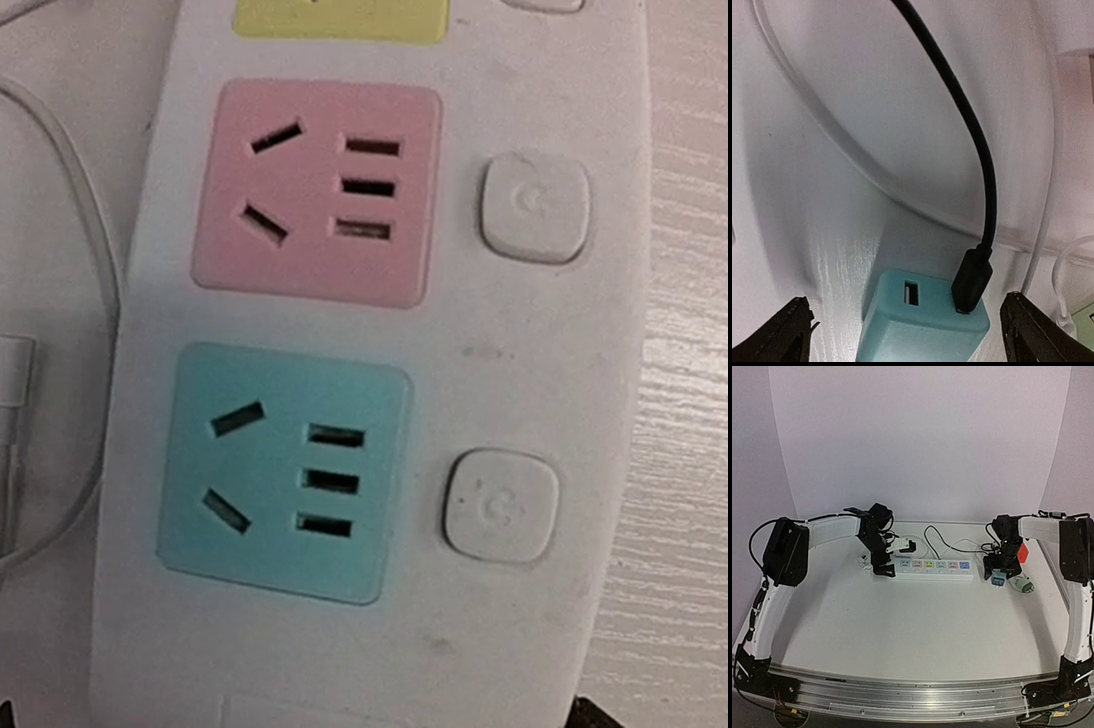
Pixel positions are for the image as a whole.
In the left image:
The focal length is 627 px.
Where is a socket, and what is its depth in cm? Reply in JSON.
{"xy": [284, 478], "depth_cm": 8.4}
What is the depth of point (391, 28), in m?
0.080
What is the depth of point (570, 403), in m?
0.076
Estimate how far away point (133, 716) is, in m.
0.092
